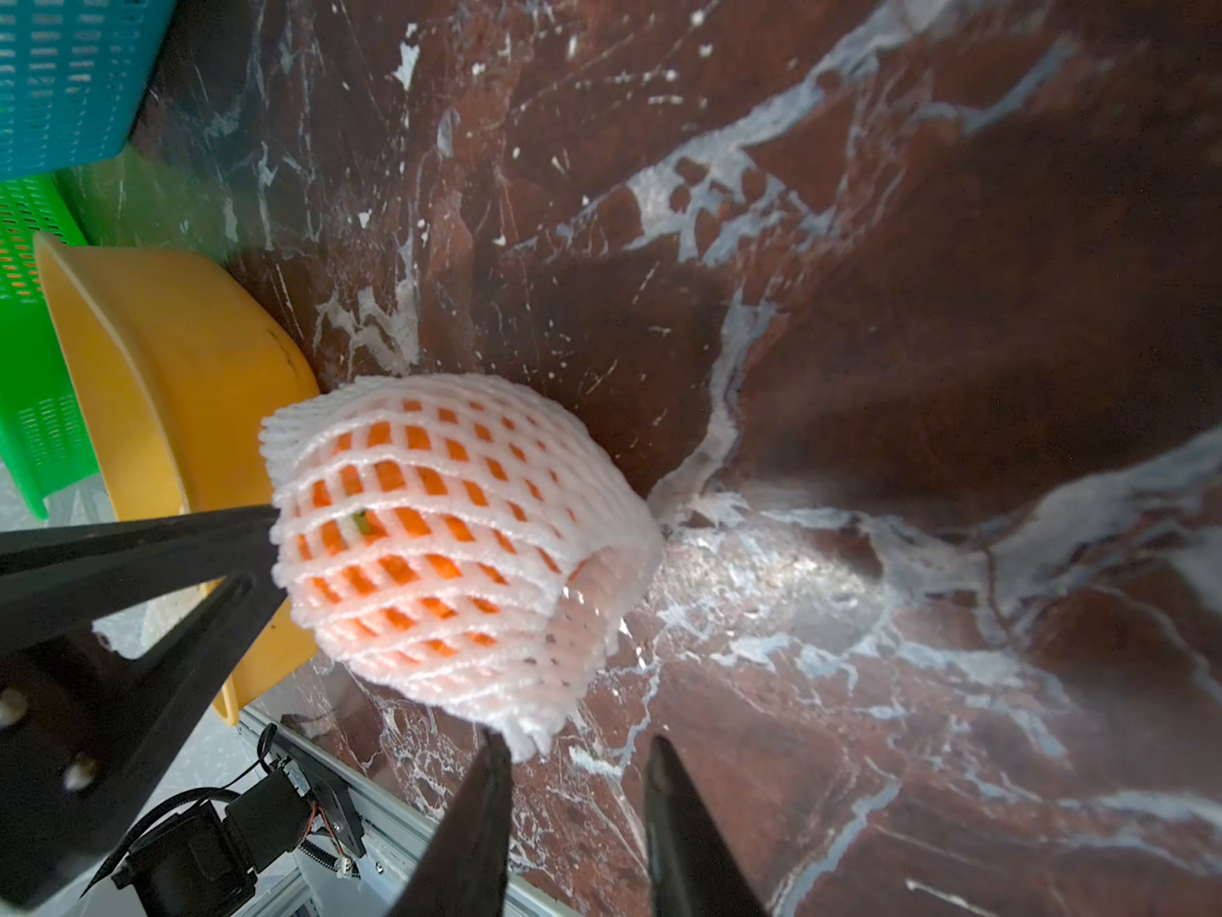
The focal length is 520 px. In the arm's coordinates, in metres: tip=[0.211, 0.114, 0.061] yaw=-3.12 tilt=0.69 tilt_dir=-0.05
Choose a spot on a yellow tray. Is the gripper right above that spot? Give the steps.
Yellow tray: pixel (184, 364)
Spot straight below the gripper: (712, 597)
Error right in the picture ≈ -0.191 m
Error up in the picture ≈ 0.037 m
Picture right, in the arm's axes = (cos(yaw), sin(yaw)) = (cos(-3.12), sin(-3.12)) = (-1.000, -0.022)
Picture up, in the arm's axes = (-sin(yaw), cos(yaw)) = (0.022, -1.000)
Move = error right * picture right + error up * picture up = -0.191 * (-1.000, -0.022) + 0.037 * (0.022, -1.000) = (0.192, -0.033) m
Goal = tip + move = (0.211, 0.114) + (0.192, -0.033) = (0.403, 0.081) m
Length of the move = sqrt(0.192^2 + (-0.033)^2) = 0.195 m
Lined up (within 0.02 m)? 0.195 >= 0.02, so no
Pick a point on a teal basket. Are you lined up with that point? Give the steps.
Teal basket: pixel (1, 90)
Spot straight below the gripper: (712, 597)
Error right in the picture ≈ -0.298 m
Error up in the picture ≈ 0.128 m
Picture right, in the arm's axes = (cos(yaw), sin(yaw)) = (cos(-3.12), sin(-3.12)) = (-1.000, -0.022)
Picture up, in the arm's axes = (-sin(yaw), cos(yaw)) = (0.022, -1.000)
Move = error right * picture right + error up * picture up = -0.298 * (-1.000, -0.022) + 0.128 * (0.022, -1.000) = (0.301, -0.121) m
Goal = tip + move = (0.211, 0.114) + (0.301, -0.121) = (0.512, -0.007) m
Length of the move = sqrt(0.301^2 + (-0.121)^2) = 0.324 m
Lined up (within 0.02 m)? 0.324 >= 0.02, so no
